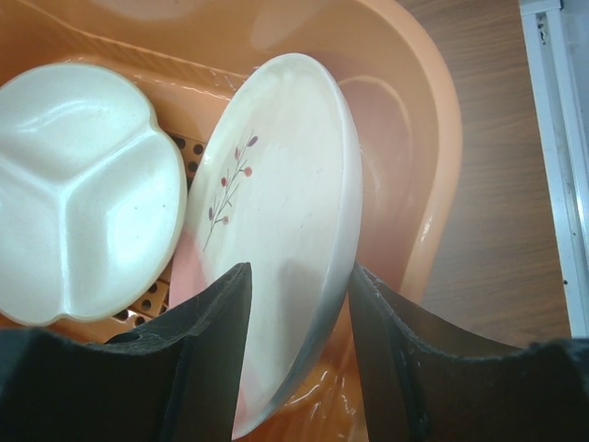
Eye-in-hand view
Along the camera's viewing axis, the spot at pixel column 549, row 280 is 10.9 inches out.
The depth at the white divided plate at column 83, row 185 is 11.1 inches.
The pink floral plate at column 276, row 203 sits 7.4 inches from the camera.
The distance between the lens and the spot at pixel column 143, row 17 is 9.2 inches.
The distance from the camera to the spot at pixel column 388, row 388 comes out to 3.2 inches.
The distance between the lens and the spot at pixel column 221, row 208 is 9.6 inches.
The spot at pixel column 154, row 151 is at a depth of 10.7 inches.
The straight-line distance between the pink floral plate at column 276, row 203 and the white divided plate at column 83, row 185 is 7.3 inches.
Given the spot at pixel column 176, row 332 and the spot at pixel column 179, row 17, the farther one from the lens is the spot at pixel column 179, row 17.
